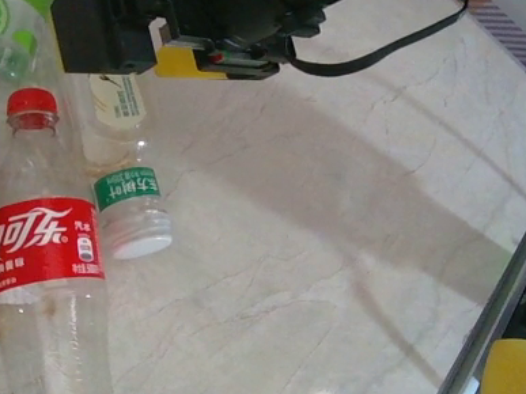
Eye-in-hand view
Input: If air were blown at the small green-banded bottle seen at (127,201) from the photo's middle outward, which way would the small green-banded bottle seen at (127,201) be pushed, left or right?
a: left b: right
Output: a
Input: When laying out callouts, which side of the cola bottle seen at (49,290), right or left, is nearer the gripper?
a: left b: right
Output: b
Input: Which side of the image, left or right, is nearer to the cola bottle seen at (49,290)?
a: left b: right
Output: a
